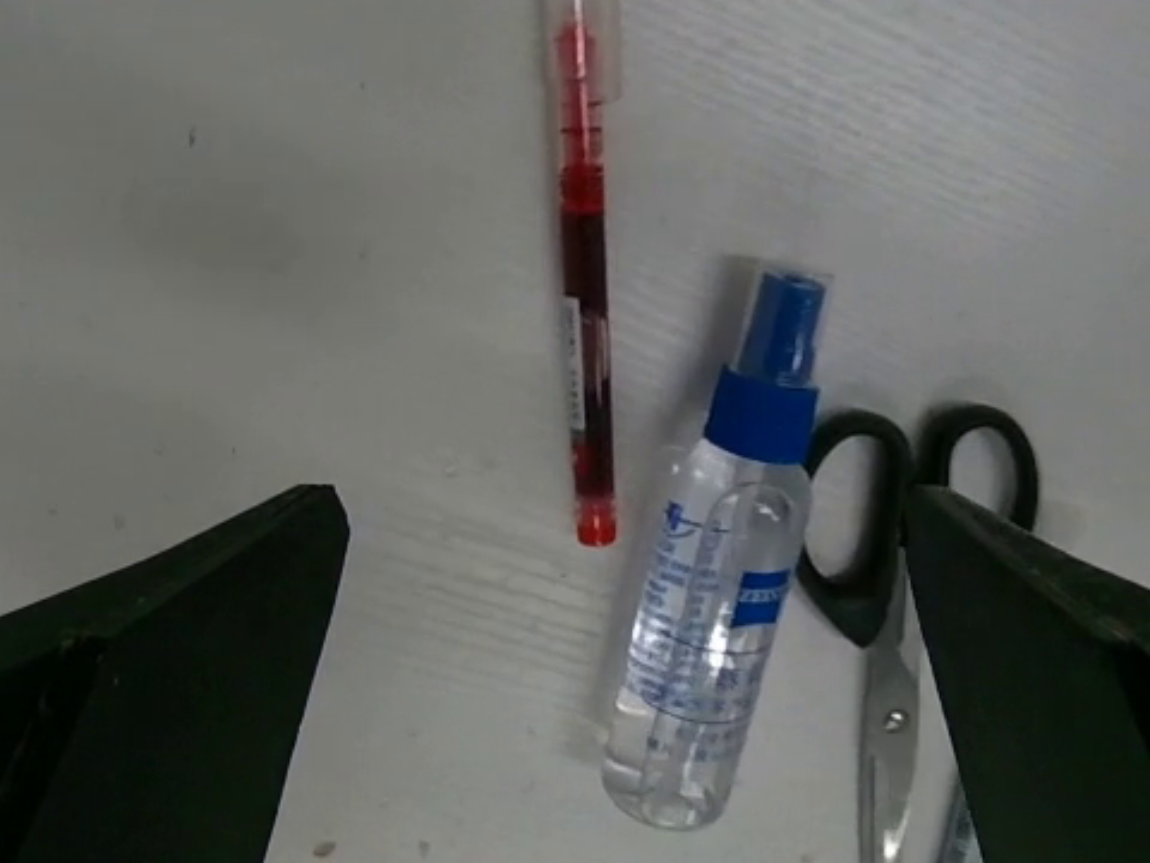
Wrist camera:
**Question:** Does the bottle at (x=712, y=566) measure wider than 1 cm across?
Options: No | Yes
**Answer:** Yes

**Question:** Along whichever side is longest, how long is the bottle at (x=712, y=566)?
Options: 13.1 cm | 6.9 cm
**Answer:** 13.1 cm

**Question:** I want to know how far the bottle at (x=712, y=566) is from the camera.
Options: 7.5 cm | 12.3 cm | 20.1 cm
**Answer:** 20.1 cm

